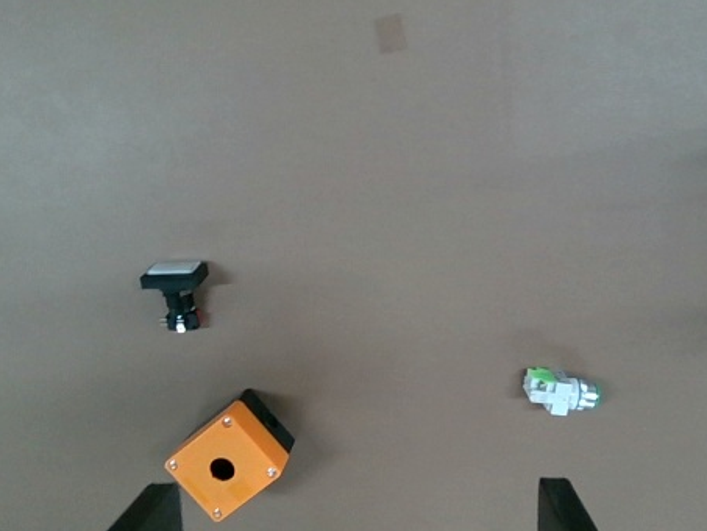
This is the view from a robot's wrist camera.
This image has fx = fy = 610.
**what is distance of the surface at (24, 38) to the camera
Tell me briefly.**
Looks like 54.1 cm.

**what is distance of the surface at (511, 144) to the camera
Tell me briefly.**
Looks like 51.2 cm.

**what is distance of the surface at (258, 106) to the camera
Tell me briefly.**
Looks like 53.0 cm.

